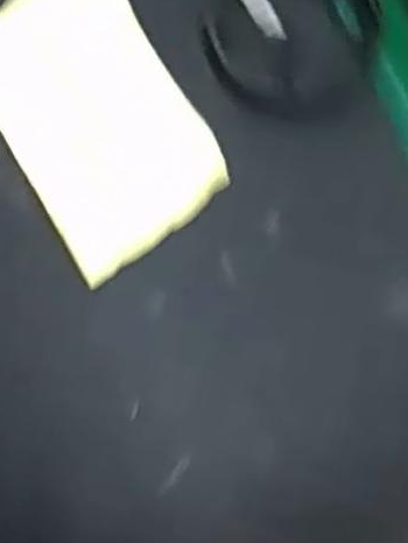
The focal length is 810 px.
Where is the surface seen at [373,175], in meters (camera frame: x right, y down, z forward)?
(0.094, -0.054, 0.466)

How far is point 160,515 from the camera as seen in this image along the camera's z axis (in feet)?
1.419

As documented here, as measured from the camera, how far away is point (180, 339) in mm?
448

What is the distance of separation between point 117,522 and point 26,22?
283 mm

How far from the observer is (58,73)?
1.515 ft

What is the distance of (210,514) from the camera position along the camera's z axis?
17.02 inches

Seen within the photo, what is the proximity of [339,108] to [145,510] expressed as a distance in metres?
0.243

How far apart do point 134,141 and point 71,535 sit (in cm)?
21.7

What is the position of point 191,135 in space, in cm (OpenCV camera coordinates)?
(-0.7, -7.8, 46.6)

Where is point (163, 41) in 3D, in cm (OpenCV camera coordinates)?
(-2.3, -13.5, 46.9)

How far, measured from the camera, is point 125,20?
466mm

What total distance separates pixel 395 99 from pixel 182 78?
130mm

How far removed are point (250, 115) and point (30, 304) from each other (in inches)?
6.50

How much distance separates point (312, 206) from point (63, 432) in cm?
18.5

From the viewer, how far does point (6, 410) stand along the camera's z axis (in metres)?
0.439

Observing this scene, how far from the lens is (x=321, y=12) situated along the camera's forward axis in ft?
1.613

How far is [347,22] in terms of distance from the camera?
18.94 inches

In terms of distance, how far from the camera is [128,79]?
46.8cm
